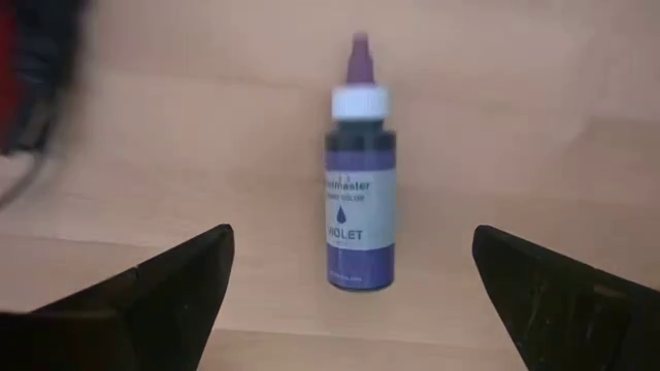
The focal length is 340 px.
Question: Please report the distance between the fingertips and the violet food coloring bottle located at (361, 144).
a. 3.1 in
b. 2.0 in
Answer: b

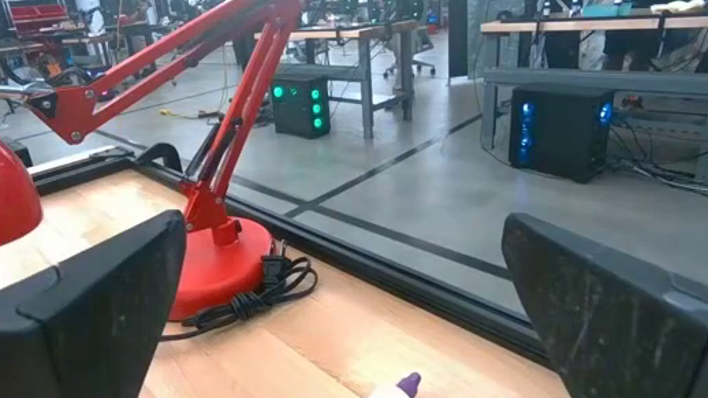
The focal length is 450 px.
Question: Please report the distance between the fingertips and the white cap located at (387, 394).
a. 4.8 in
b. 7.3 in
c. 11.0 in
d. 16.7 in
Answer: b

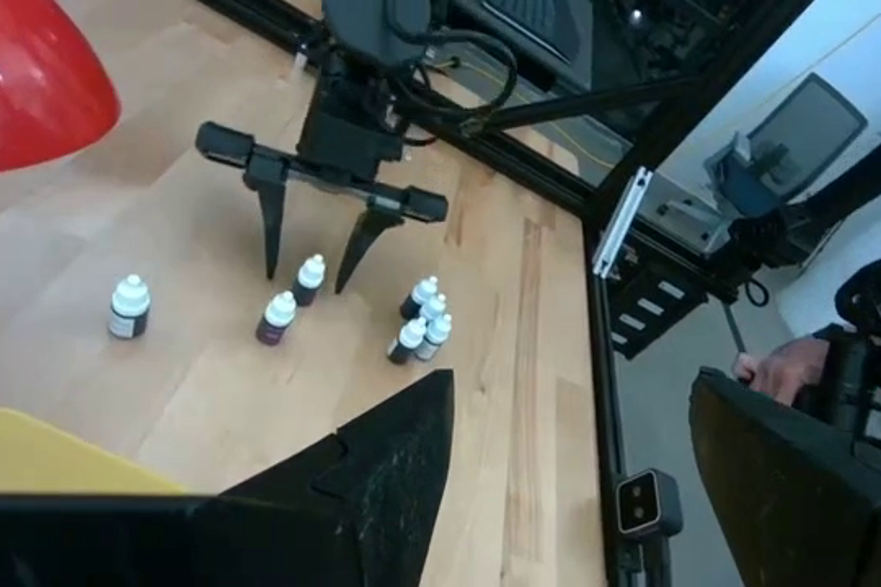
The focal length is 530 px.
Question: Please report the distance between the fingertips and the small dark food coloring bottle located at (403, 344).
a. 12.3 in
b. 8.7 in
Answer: a

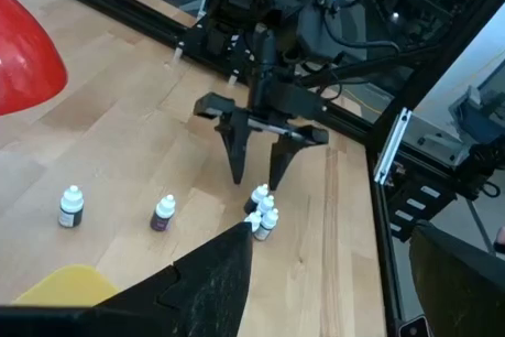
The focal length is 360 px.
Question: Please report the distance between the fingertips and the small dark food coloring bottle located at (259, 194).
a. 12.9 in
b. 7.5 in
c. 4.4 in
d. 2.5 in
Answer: a

